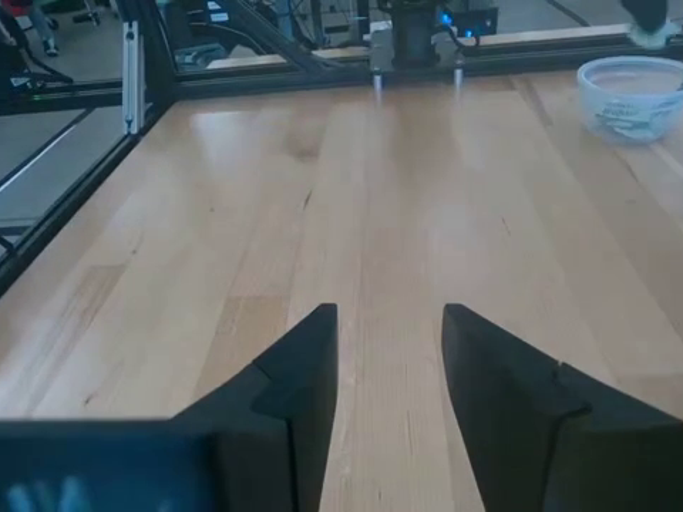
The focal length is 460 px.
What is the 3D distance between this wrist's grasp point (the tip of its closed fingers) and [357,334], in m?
0.18

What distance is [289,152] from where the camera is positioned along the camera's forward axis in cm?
51.0

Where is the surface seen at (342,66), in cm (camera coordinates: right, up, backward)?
(0.2, 27.0, -65.5)

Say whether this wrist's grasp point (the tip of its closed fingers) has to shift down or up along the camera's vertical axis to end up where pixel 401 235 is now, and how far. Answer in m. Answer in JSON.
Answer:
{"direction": "up", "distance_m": 0.035}

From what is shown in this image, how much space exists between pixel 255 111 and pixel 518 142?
34.6 cm

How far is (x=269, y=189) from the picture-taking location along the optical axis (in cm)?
44.7

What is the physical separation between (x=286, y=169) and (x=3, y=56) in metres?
0.50

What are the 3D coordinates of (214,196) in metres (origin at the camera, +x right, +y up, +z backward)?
(-0.123, 0.057, -0.448)

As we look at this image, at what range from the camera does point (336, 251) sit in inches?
14.14

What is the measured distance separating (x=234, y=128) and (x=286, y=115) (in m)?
0.07

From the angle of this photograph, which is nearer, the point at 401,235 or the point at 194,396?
the point at 194,396

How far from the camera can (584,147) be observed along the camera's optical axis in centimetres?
44.9

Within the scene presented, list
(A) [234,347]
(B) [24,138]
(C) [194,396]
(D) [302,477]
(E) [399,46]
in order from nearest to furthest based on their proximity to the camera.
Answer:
(D) [302,477]
(C) [194,396]
(A) [234,347]
(E) [399,46]
(B) [24,138]

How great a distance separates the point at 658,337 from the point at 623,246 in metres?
0.09

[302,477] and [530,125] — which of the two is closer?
[302,477]

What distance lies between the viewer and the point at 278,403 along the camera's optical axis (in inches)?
2.46

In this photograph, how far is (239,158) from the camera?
1.677 feet

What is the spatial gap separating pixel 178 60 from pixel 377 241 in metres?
0.49

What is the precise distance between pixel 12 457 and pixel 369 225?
1.163ft

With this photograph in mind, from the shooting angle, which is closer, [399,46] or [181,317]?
[181,317]

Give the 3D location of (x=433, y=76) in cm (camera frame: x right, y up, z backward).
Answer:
(12.8, 25.0, -63.7)

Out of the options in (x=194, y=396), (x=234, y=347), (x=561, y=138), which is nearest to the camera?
(x=194, y=396)

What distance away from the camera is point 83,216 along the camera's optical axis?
17.58 inches

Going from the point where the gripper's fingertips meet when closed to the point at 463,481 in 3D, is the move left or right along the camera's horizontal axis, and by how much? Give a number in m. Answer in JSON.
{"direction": "right", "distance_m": 0.044}

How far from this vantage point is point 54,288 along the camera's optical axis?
0.36 m

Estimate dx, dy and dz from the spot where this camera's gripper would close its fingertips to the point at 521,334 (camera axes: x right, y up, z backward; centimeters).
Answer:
(9.6, -2.9, -16.6)

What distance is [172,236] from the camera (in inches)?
15.77
